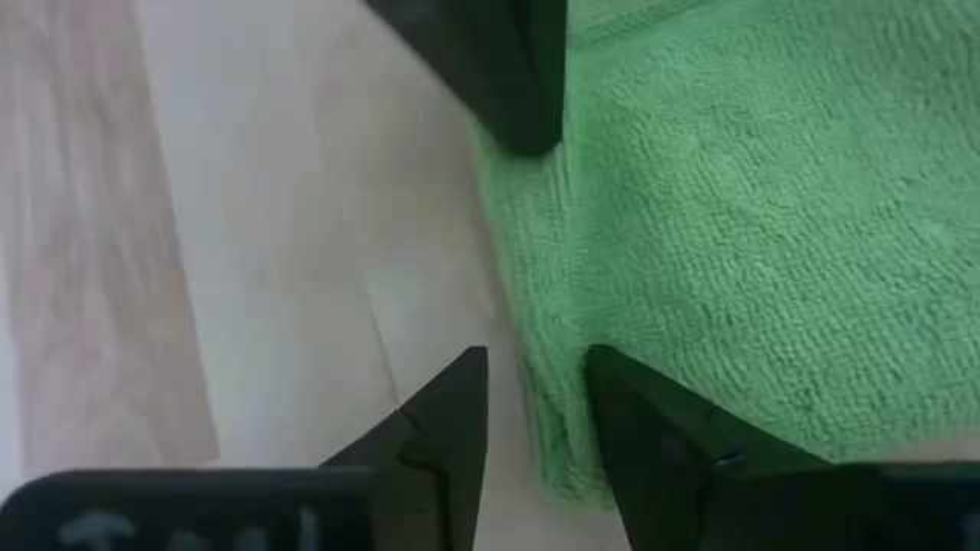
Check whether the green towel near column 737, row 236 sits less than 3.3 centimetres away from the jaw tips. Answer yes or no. No.
